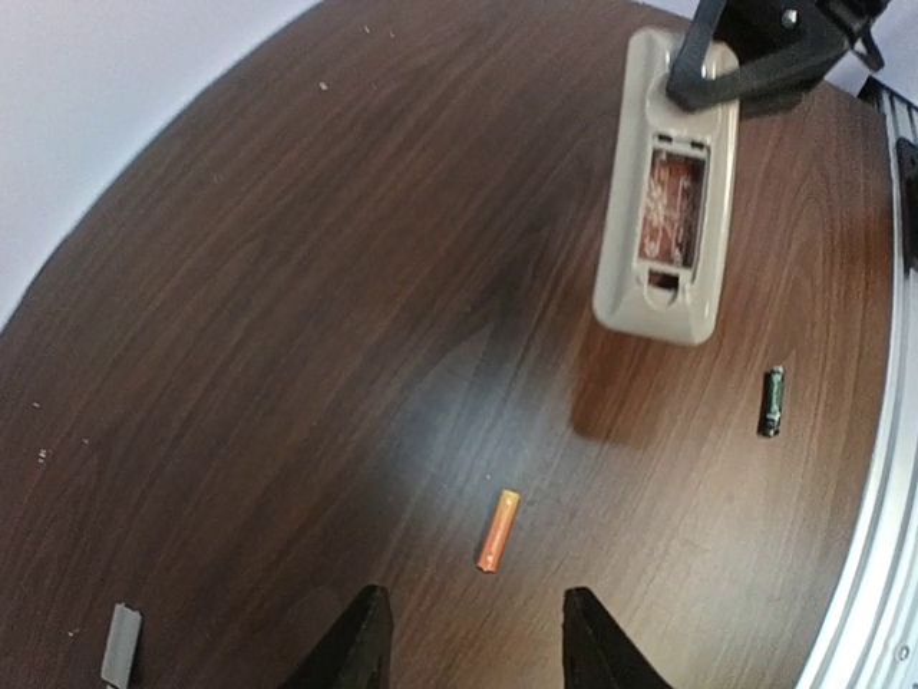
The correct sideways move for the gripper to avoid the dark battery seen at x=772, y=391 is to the left.
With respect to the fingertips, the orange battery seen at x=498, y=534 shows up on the right side of the frame.
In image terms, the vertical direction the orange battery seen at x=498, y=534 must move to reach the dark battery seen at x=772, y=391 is up.
